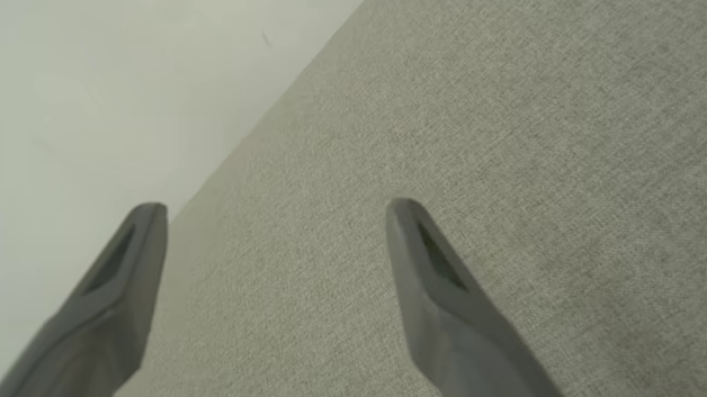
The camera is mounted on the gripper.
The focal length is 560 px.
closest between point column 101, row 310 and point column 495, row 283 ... Point column 101, row 310
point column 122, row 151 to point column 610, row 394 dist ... 62.4cm
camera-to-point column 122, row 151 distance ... 65.6cm
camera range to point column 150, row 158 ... 66.7cm
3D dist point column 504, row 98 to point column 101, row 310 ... 19.0cm
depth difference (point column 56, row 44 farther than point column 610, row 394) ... 41.8cm
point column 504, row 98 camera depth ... 23.2cm
